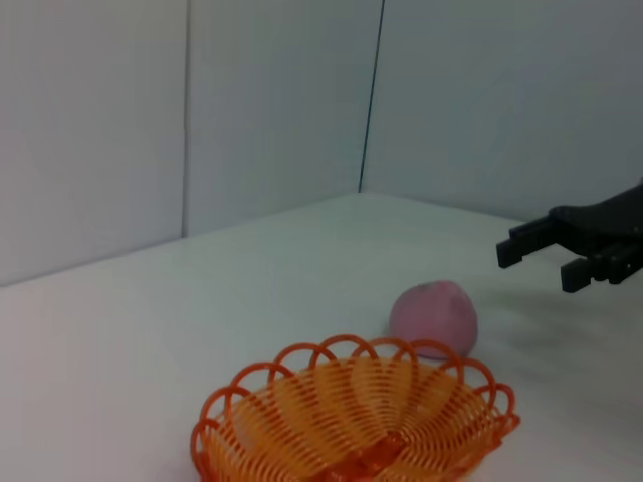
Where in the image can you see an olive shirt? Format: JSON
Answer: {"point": null}
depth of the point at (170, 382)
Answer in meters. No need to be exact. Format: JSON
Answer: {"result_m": 0.37}
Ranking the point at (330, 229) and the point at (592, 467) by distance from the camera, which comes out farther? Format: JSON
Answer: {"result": "point at (330, 229)"}
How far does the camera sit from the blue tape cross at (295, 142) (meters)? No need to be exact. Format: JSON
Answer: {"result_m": null}
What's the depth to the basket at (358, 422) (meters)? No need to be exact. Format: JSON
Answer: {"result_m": 0.33}
